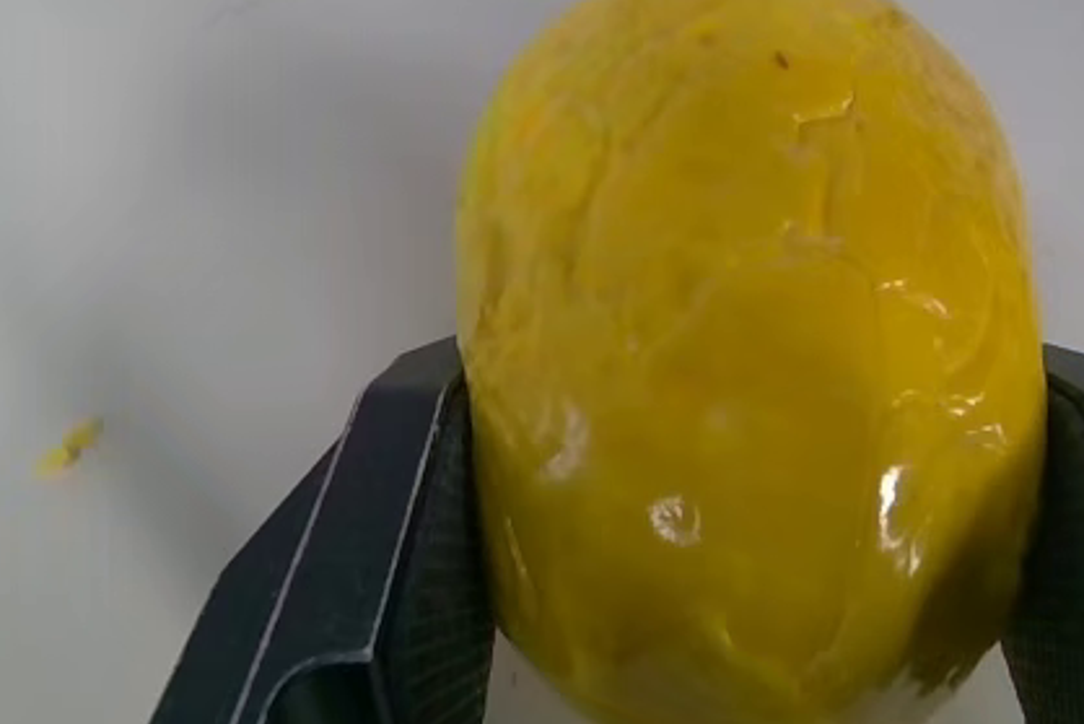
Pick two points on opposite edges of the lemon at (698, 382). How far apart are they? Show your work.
True size ≈ 4.2 cm
Edges: (473, 409), (1037, 342)
Size in the image = √((1037 - 473)² + (409 - 342)²) = 568 px
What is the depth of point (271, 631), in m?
0.06
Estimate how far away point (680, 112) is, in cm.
7.5
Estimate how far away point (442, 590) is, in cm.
6.9
